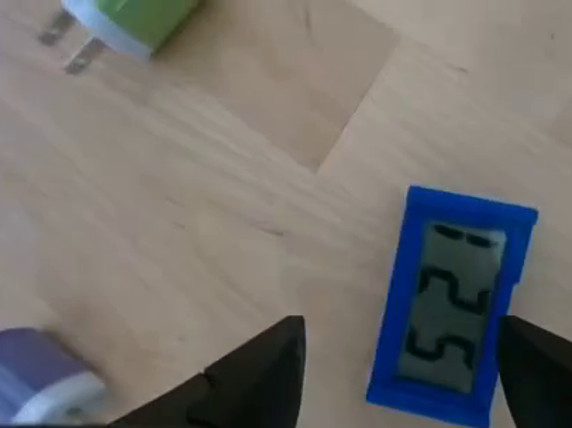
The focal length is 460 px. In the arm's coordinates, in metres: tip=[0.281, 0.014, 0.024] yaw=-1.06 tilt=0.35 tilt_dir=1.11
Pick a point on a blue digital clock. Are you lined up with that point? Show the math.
Blue digital clock: at (451, 304)
Spot straight below the gripper: (409, 314)
Offset right in the picture ≈ 0.011 m
Offset up in the picture ≈ 0.003 m
Picture right, in the arm's axes = (cos(yaw), sin(yaw)) = (cos(-1.06), sin(-1.06)) = (0.489, -0.872)
Picture up, in the arm's axes = (-sin(yaw), cos(yaw)) = (0.872, 0.489)
Move = offset right * picture right + offset up * picture up = 0.011 * (0.489, -0.872) + 0.003 * (0.872, 0.489) = (0.008, -0.008) m
Goal = tip + move = (0.281, 0.014) + (0.008, -0.008) = (0.289, 0.006) m
Length of the move = sqrt(0.008^2 + (-0.008)^2) = 0.011 m
Lined up (within 0.02 m)? 0.011 < 0.02, so yes
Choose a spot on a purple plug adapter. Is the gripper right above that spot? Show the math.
Purple plug adapter: at (4, 380)
Spot straight below the gripper: (409, 314)
Offset right in the picture ≈ -0.118 m
Offset up in the picture ≈ -0.021 m
Picture right, in the arm's axes = (cos(yaw), sin(yaw)) = (cos(-1.06), sin(-1.06)) = (0.489, -0.872)
Picture up, in the arm's axes = (-sin(yaw), cos(yaw)) = (0.872, 0.489)
Move = offset right * picture right + offset up * picture up = -0.118 * (0.489, -0.872) + (-0.021) * (0.872, 0.489) = (-0.076, 0.093) m
Goal = tip + move = (0.281, 0.014) + (-0.076, 0.093) = (0.205, 0.107) m
Length of the move = sqrt((-0.076)^2 + 0.093^2) = 0.120 m
Lined up (within 0.02 m)? 0.120 >= 0.02, so no
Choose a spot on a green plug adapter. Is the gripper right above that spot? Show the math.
Green plug adapter: at (135, 21)
Spot straight below the gripper: (409, 314)
Offset right in the picture ≈ -0.079 m
Offset up in the picture ≈ 0.084 m
Picture right, in the arm's axes = (cos(yaw), sin(yaw)) = (cos(-1.06), sin(-1.06)) = (0.489, -0.872)
Picture up, in the arm's axes = (-sin(yaw), cos(yaw)) = (0.872, 0.489)
Move = offset right * picture right + offset up * picture up = -0.079 * (0.489, -0.872) + 0.084 * (0.872, 0.489) = (0.035, 0.110) m
Goal = tip + move = (0.281, 0.014) + (0.035, 0.110) = (0.316, 0.124) m
Length of the move = sqrt(0.035^2 + 0.110^2) = 0.115 m
Lined up (within 0.02 m)? 0.115 >= 0.02, so no
